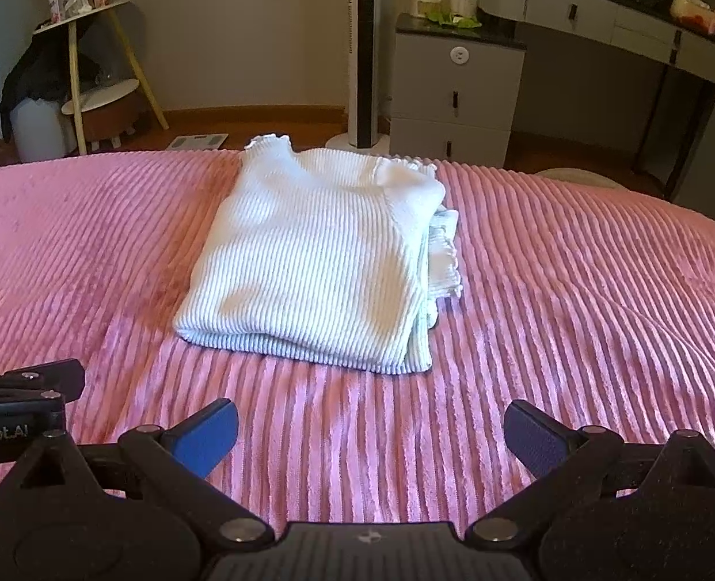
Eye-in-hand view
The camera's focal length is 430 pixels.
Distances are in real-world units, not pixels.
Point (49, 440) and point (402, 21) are 1459 mm apart.
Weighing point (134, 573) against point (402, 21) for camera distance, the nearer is point (134, 573).
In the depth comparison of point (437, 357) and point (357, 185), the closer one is point (437, 357).
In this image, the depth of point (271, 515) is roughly 220 mm.
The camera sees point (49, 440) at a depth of 71 mm.
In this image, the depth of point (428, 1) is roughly 1241 mm.
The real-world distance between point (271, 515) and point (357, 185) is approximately 293 mm.
